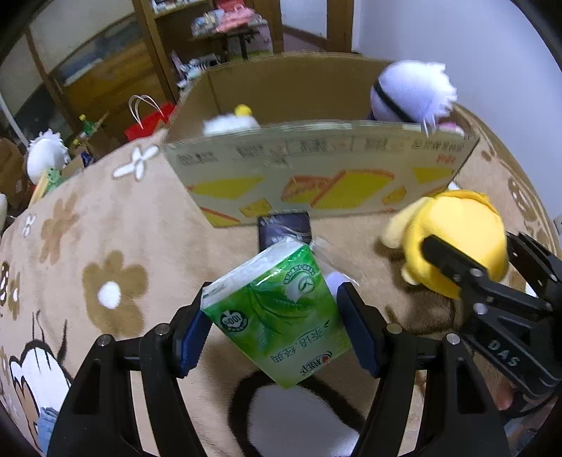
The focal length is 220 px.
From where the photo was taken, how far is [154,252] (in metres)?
0.218

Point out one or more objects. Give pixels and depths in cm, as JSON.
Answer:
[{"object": "green tissue pack", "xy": [278, 313], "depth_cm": 8.6}, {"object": "cardboard box", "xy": [316, 168], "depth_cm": 16.2}]

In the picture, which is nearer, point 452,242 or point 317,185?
point 452,242

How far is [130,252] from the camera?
0.220m

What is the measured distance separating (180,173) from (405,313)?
0.762 ft

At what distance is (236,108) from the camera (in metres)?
0.244

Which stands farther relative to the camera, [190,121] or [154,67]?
[154,67]

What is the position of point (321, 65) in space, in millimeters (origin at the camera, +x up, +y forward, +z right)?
(190, 195, 50)

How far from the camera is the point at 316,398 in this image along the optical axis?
14.0cm

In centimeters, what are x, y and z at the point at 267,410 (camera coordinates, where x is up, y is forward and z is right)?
(-15.4, 13.7, -0.9)

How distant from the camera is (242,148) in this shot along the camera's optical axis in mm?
139

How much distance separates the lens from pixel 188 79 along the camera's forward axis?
0.889 m

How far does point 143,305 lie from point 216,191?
5.70 inches

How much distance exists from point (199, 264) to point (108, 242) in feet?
0.510

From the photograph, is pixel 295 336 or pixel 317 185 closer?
pixel 295 336

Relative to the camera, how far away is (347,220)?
21.8 cm

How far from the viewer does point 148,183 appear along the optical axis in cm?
27.0

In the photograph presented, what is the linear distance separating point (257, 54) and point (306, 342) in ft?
4.964
